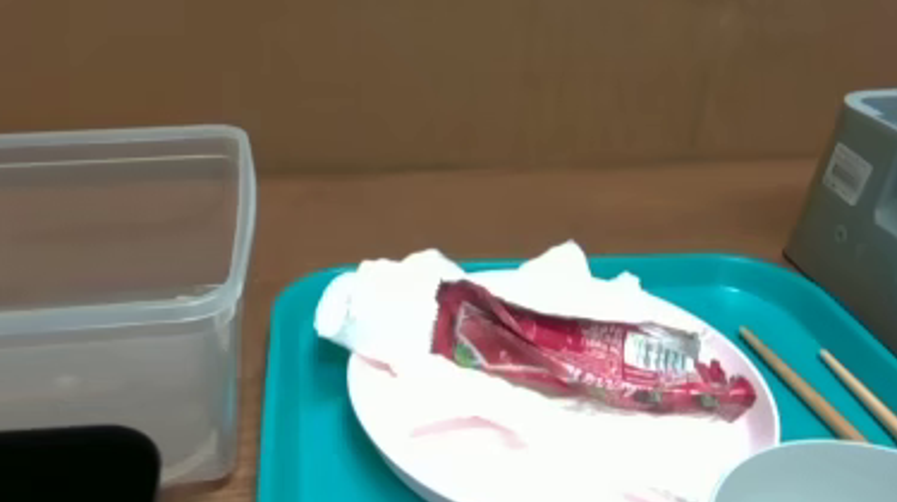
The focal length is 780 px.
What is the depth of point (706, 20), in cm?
57.2
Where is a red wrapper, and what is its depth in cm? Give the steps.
Pixel: (627, 366)
Endpoints: (435, 321), (755, 393)
Size in the image = √((755 − 435)² + (393 − 321)²) = 328 px
Real size ≈ 13.9 cm
Distance = focal length × real size / size in the image = 780 × 13.9 / 328 = 33.1 cm
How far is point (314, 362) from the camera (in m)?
0.396
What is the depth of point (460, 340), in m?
0.349
